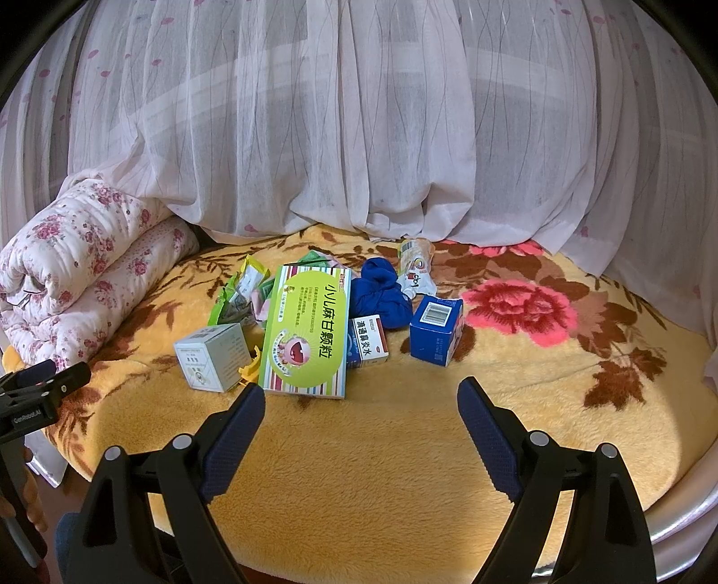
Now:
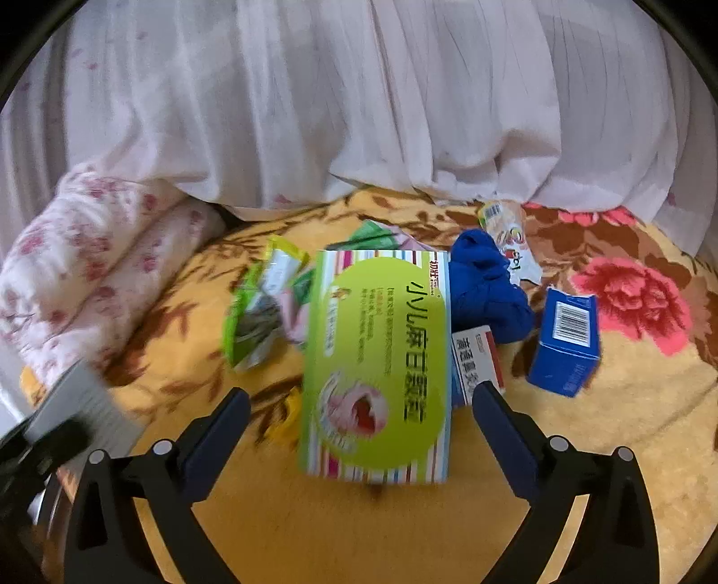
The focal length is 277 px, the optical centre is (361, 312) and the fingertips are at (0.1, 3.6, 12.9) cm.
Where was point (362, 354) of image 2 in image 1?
[298, 321]
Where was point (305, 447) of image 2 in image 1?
[262, 371]
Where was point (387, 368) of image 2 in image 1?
[311, 328]
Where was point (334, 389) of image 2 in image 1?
[281, 339]
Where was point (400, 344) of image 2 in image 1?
[319, 316]
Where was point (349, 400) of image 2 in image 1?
[289, 344]
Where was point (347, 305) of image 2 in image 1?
[292, 295]
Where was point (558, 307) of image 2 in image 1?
[429, 305]
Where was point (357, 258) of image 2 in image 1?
[300, 271]
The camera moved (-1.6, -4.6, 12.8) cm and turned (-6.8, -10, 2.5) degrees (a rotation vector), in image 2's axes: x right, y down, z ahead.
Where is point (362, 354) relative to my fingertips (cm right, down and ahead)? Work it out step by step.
Same point in image 1: (298, 321)
Lens distortion: small
With the camera's turn undone = (298, 321) rotated by (6.8, 10, -2.5) degrees = (347, 290)
Disparity in y = 290 - 354 = -64 px
Pixels from centre = 290 - 312 = -22 px
Depth = (focal length × move down - pixels from centre × move ahead) / disparity = (277 × (-4.6) - (-22) × 12.8) / (-64) = (-1274.2 - (-281.6)) / (-64) = -992.6 / (-64) = 15.5 cm
Right of the camera = (x - centre x) × depth / focal length = (362 - 361) × 15.5 / 277 = 0.1 cm
Down from the camera = (y - centre y) × depth / focal length = (354 - 312) × 15.5 / 277 = 2.4 cm
Offset = (right, down, depth) - fingertips = (0.1, 2.4, 15.5) - (0.1, 3.6, 12.9) = (0.0, -1.2, 2.6) cm
Would closing now pinch that exact spot? no
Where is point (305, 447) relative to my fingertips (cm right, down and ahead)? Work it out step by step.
Same point in image 1: (262, 371)
Lens distortion: large, but it mostly cancels out here
With the camera's turn undone = (262, 371) rotated by (6.8, 10, -2.5) degrees = (317, 338)
Disparity in y = 338 - 447 = -109 px
Pixels from centre = 338 - 312 = 26 px
Depth = (focal length × move down - pixels from centre × move ahead) / disparity = (277 × (-4.6) - 26 × 12.8) / (-109) = (-1274.2 - 332.8) / (-109) = -1607 / (-109) = 14.7 cm
Right of the camera ≈ -3.3 cm
Down from the camera ≈ 8.0 cm
Offset = (right, down, depth) - fingertips = (-3.3, 8.0, 14.7) - (0.1, 3.6, 12.9) = (-3.4, 4.4, 1.8) cm
Would closing now pinch that exact spot? no
